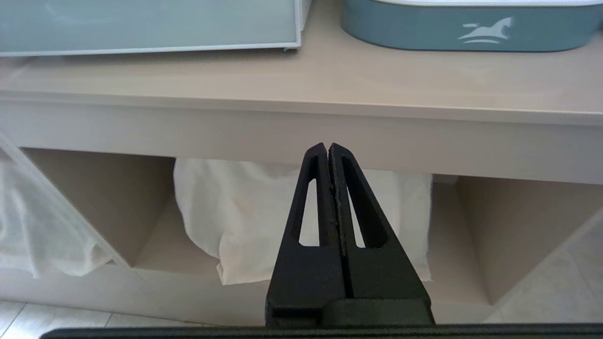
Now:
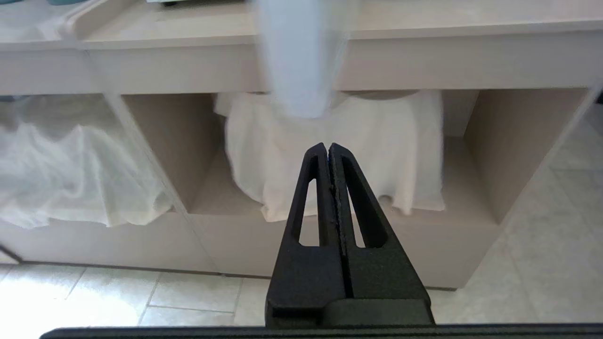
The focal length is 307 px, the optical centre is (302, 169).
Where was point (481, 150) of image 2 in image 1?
[475, 208]
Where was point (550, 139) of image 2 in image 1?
[563, 229]
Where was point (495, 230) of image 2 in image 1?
[488, 309]
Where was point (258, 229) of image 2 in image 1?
[213, 287]
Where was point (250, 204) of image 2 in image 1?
[203, 263]
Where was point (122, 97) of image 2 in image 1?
[23, 150]
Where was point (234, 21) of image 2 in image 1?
[158, 70]
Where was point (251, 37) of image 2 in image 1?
[173, 99]
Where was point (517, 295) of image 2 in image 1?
out of view
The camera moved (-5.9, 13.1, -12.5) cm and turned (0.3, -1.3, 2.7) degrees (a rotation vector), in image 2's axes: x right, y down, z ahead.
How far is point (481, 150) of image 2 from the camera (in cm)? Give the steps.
Same point in image 1: (475, 208)
Lens distortion: small
With the camera's turn undone = (475, 208) rotated by (-0.3, 1.3, -2.7) degrees = (486, 202)
Parallax in y = 202 - 150 = 52 px
Pixels from centre = 202 - 169 = 33 px
Depth = (focal length × move down - pixels from centre × move ahead) / parallax = (307 × 13.1 - 33 × (-12.5)) / 52 = (4021.7 - (-412.5)) / 52 = 4434.2 / 52 = 85.3 cm
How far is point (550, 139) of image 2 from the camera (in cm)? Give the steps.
Same point in image 1: (563, 229)
Lens distortion: small
With the camera's turn undone = (563, 229) rotated by (-0.3, 1.3, -2.7) degrees = (578, 219)
Parallax in y = 219 - 139 = 80 px
Pixels from centre = 219 - 169 = 50 px
Depth = (focal length × move down - pixels from centre × move ahead) / parallax = (307 × 13.1 - 50 × (-12.5)) / 80 = (4021.7 - (-625)) / 80 = 4646.7 / 80 = 58.1 cm
